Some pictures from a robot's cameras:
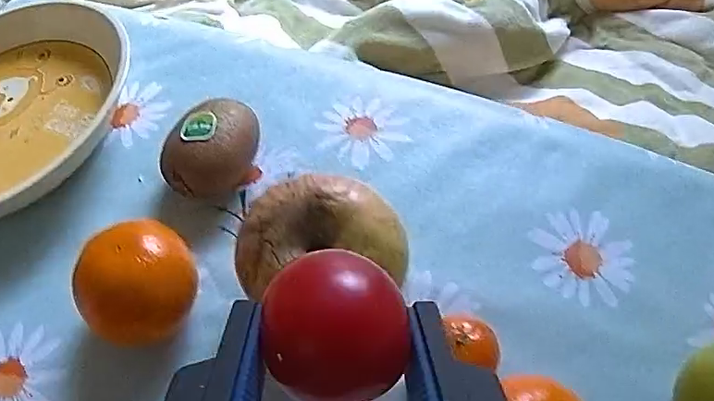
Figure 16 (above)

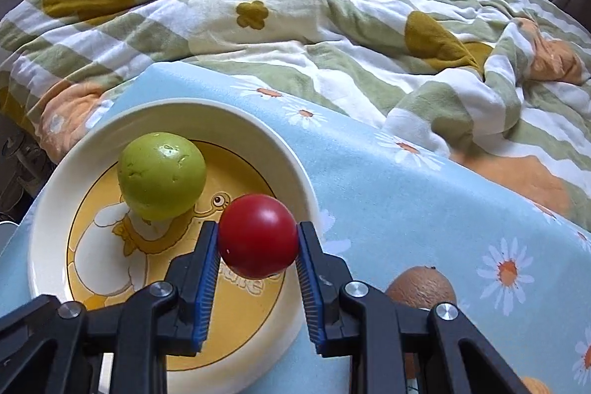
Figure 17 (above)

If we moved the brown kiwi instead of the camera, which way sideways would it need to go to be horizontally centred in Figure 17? left
